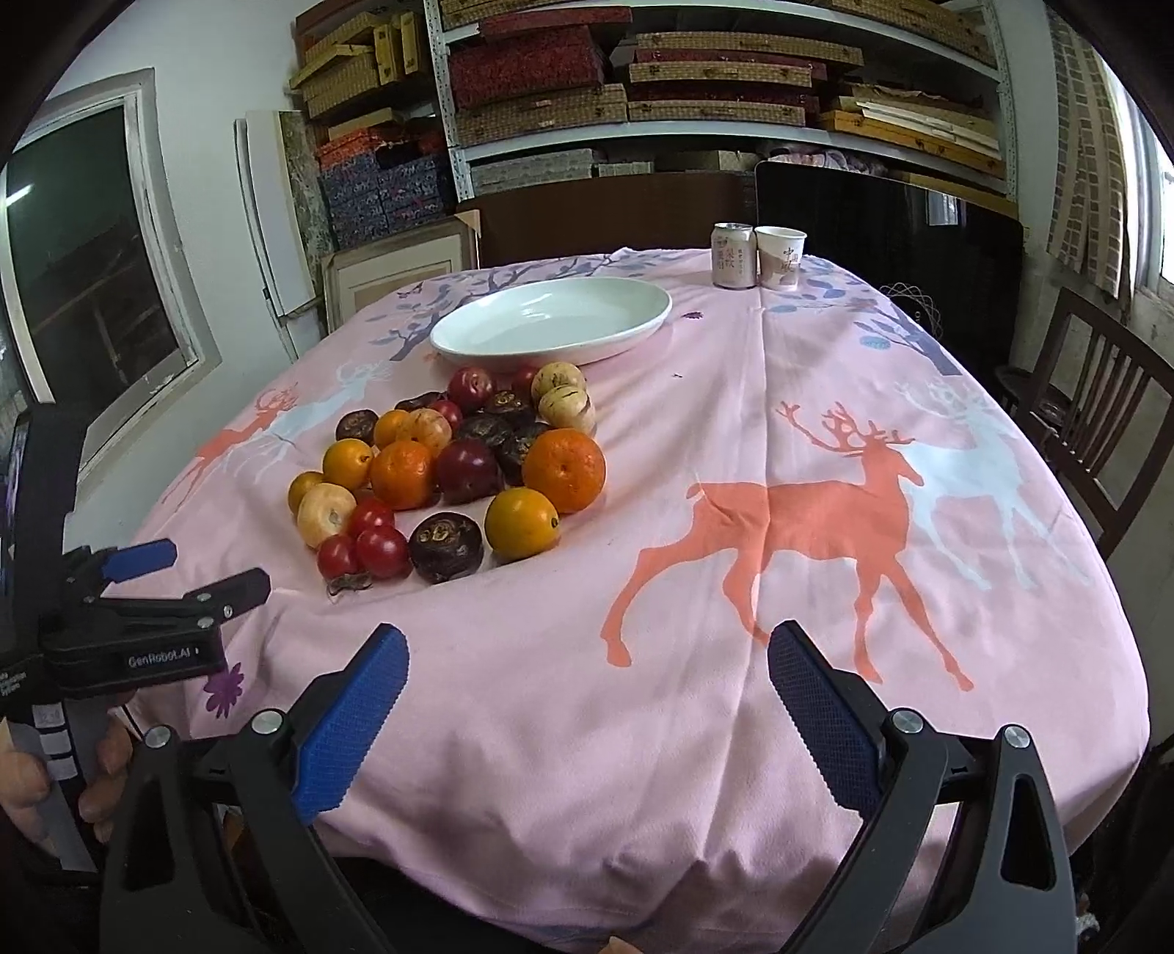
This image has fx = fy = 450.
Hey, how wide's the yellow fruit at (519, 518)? Best guess: 3.9cm.
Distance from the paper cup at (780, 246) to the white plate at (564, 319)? 30.6cm or so.
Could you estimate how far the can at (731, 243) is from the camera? The camera is 51.3cm from the can at (731, 243).
